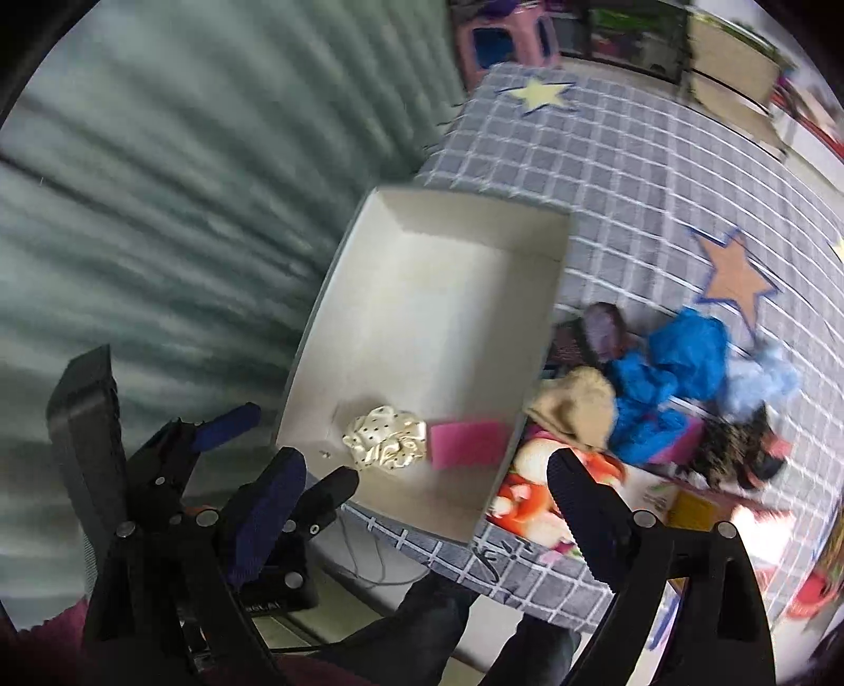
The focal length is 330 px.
Is a blue cloth in the frame? -> yes
Locate the cream dotted scrunchie and estimate the distance from the camera (cm). -> column 385, row 438, 28.8 cm
Point to the white open box. -> column 337, row 296
Locate a pink sponge with one point. -> column 466, row 443
